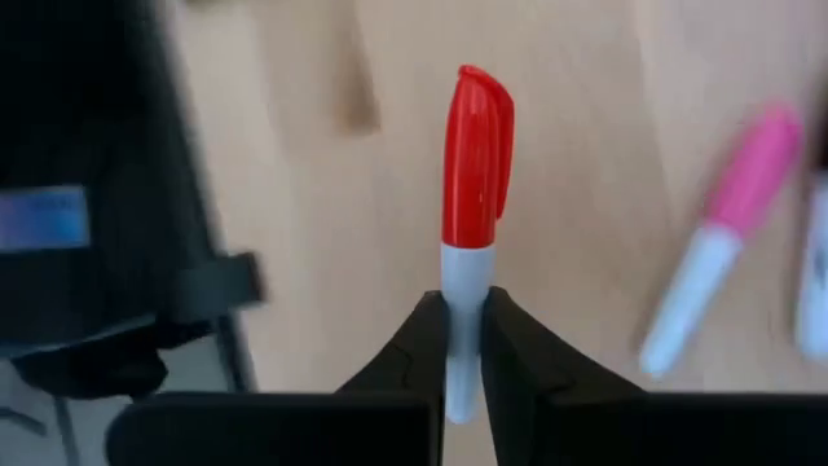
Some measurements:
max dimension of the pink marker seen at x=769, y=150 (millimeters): 88
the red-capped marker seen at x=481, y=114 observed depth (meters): 0.082
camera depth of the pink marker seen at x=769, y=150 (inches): 4.6
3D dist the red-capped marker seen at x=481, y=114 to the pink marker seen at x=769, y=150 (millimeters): 93
